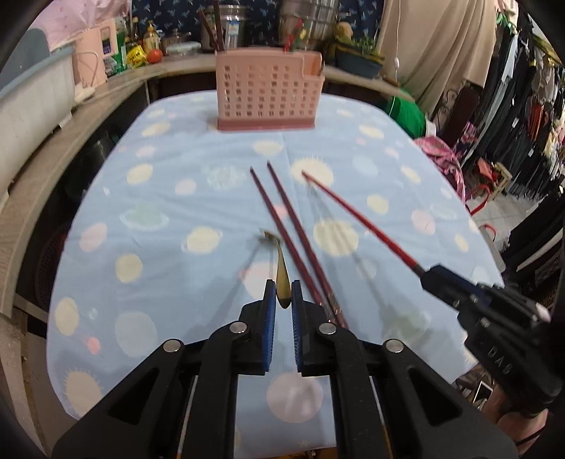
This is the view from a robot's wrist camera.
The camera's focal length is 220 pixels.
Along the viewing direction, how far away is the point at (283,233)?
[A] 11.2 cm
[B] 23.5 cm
B
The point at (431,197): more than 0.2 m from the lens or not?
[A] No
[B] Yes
B
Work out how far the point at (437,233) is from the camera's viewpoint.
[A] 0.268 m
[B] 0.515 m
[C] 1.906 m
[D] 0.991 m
A
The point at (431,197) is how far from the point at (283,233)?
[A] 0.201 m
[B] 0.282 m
B
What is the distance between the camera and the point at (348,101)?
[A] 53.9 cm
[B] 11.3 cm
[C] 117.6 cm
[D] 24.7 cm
A
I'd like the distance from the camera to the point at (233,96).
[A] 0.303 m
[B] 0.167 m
A
